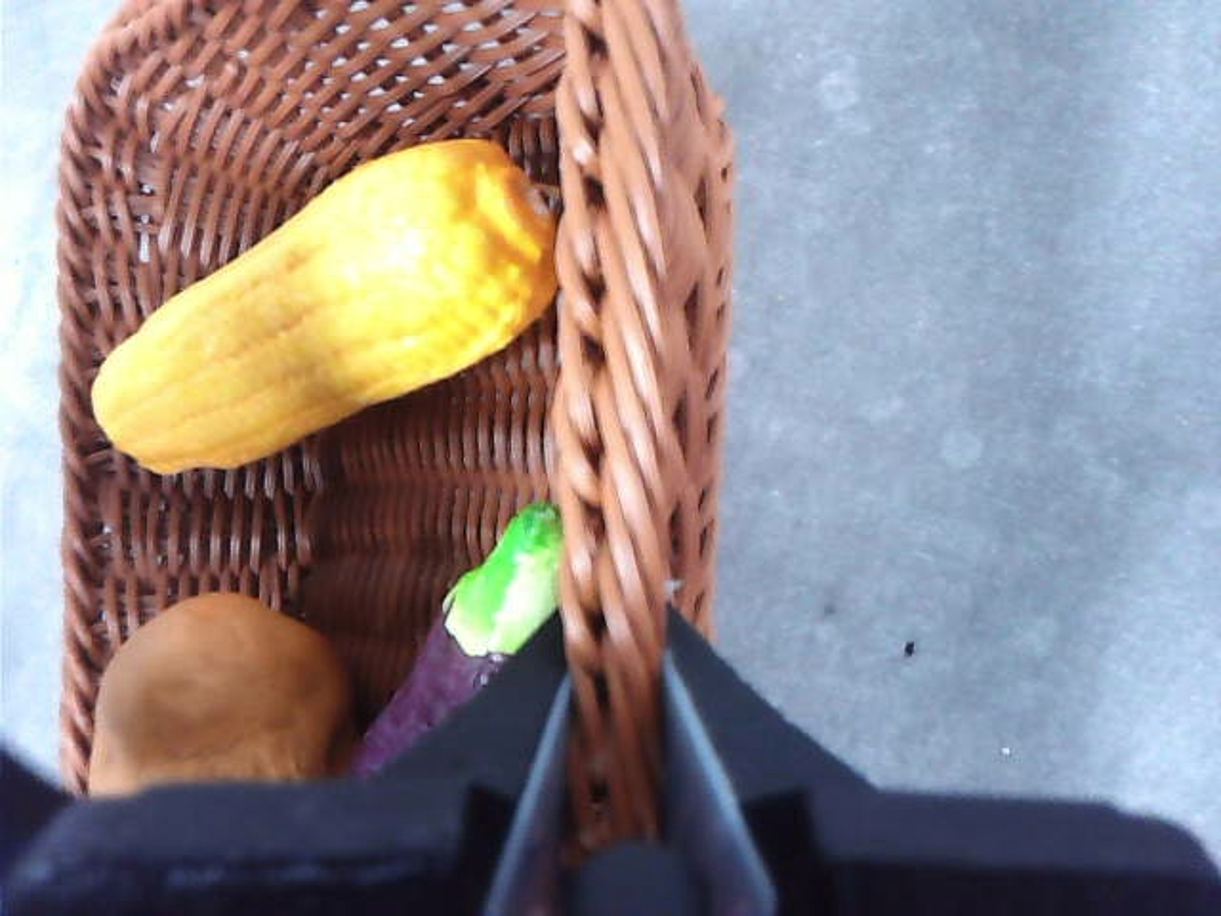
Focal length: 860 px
How far is the tan potato @ 220,687 located from the purple eggplant @ 430,695? [centimetres]
Answer:
Close to 5 cm.
Camera-to-yellow corn cob @ 325,306 range? [centimetres]
Answer:
Roughly 17 cm.
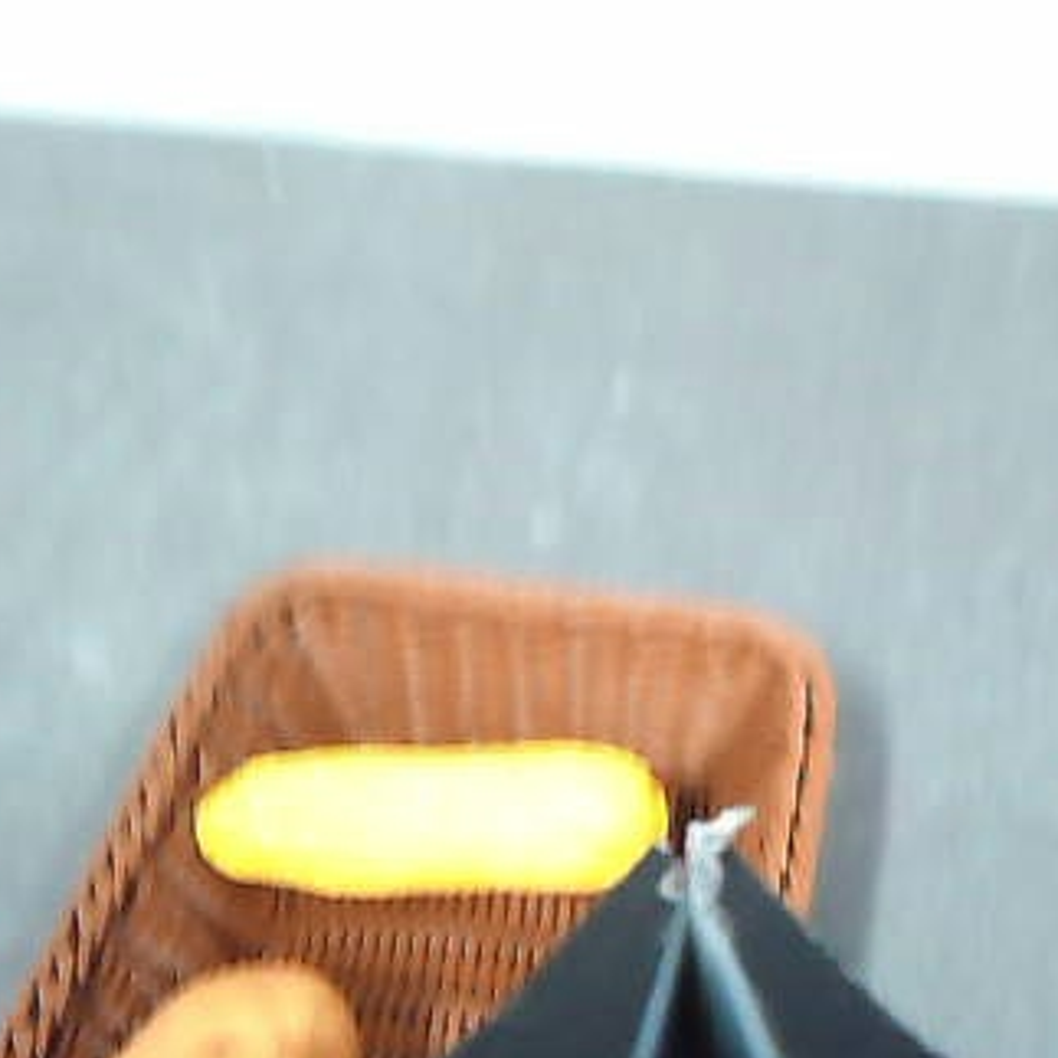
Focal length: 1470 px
Camera-to-yellow corn cob @ 427,817 range? [centimetres]
Answer:
Roughly 42 cm.
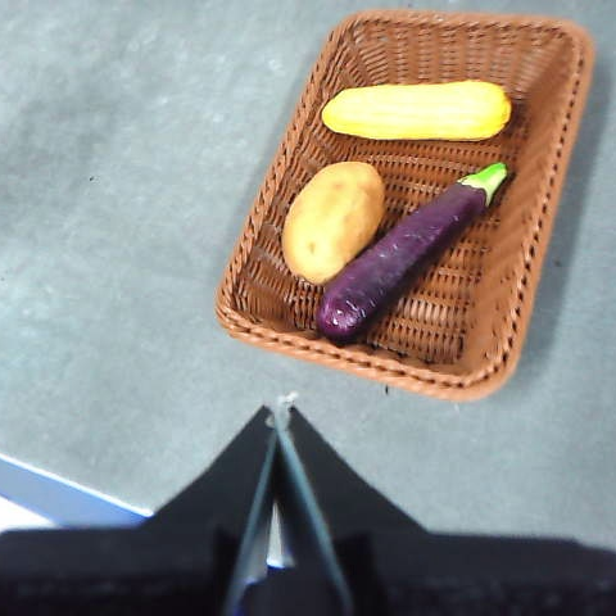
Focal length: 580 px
Camera-to-basket @ 531,231 range? [centimetres]
Answer:
Roughly 35 cm.
